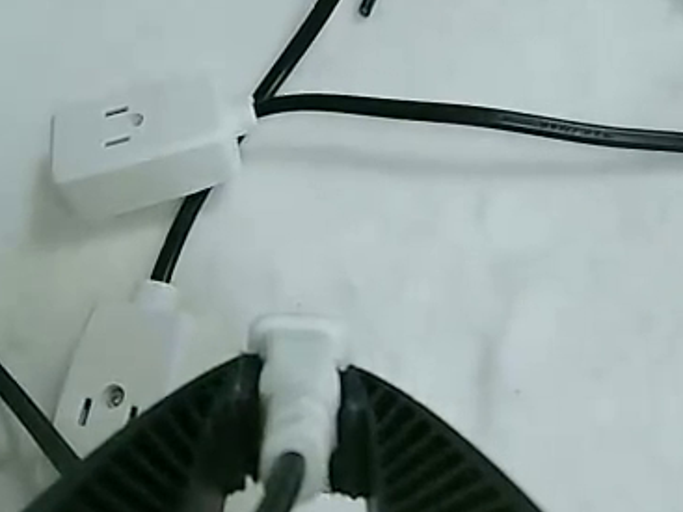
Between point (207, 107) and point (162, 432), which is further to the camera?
point (207, 107)

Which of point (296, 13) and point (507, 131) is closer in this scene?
point (507, 131)

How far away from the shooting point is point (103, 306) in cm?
21.3

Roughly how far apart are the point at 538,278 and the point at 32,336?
0.455 feet

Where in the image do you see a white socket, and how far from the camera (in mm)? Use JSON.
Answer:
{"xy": [121, 371], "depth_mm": 205}

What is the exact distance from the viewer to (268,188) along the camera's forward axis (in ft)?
0.787

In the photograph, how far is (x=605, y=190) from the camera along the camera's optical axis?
22.8 centimetres

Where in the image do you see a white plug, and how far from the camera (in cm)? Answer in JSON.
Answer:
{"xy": [298, 410], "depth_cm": 12.2}

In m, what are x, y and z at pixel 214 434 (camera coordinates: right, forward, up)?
(-0.017, 0.114, -0.024)

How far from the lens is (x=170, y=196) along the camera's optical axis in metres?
0.228

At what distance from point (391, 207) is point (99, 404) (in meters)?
0.093

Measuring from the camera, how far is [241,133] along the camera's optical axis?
0.755 feet

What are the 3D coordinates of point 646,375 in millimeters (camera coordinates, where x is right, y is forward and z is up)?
(74, 210, -29)

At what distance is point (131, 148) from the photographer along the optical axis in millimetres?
219

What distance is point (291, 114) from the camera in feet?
0.812

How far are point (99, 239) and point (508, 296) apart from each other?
11.6 centimetres

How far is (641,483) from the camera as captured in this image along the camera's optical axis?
0.661ft

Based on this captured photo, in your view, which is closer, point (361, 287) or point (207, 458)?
point (207, 458)
